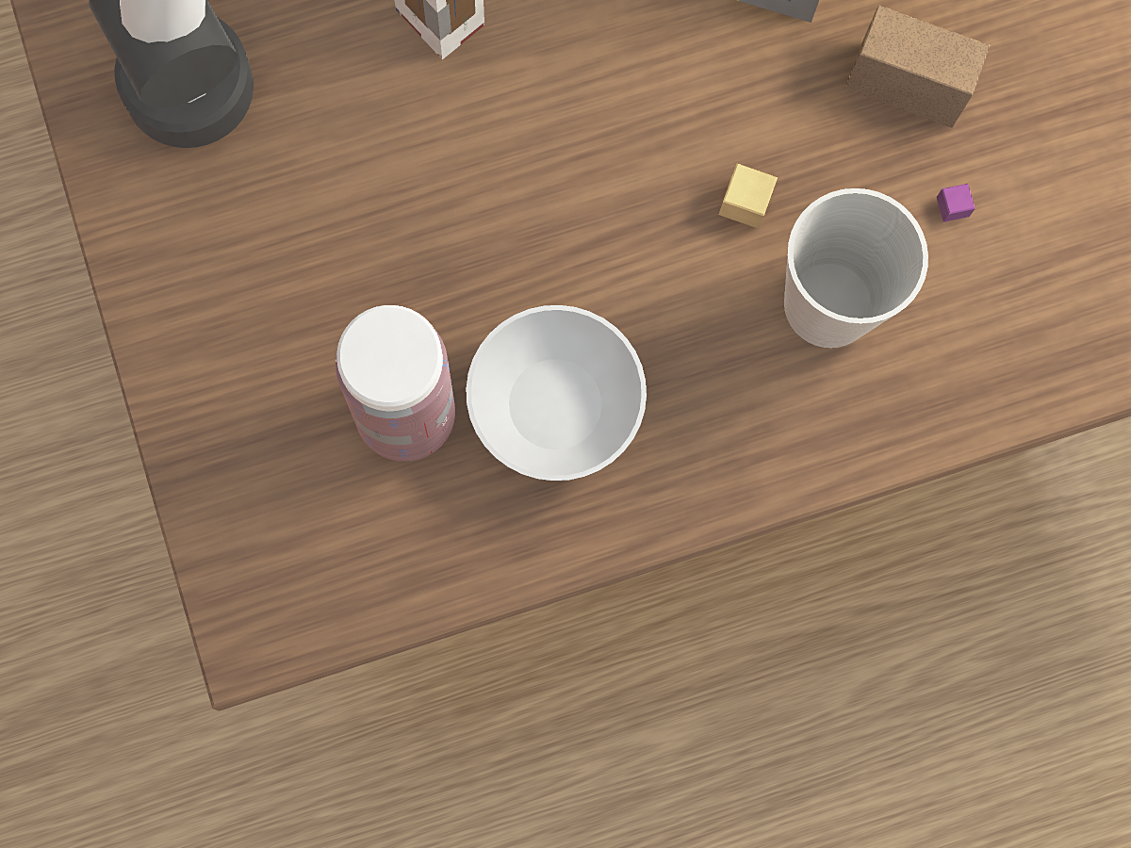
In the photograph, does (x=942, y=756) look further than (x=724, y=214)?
Yes

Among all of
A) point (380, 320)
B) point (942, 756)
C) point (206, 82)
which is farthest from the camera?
point (942, 756)

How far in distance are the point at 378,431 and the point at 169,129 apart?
0.823ft

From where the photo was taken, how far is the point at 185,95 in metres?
1.115

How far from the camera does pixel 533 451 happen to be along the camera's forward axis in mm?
1138

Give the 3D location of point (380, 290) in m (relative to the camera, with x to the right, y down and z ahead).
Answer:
(-0.116, -0.084, 1.165)

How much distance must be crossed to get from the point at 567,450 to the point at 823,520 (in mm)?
674

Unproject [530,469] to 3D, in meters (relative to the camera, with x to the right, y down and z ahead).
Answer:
(-0.021, 0.027, 1.116)

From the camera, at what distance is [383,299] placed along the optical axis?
1.164m

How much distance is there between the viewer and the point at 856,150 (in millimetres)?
1192

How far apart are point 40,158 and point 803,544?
832mm

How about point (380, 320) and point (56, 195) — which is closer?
point (380, 320)

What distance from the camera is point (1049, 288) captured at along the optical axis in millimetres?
1176

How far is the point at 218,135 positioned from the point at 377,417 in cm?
26.3

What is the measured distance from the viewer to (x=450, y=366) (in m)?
1.156

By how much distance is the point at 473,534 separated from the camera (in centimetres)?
113.4

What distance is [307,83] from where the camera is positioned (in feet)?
3.914
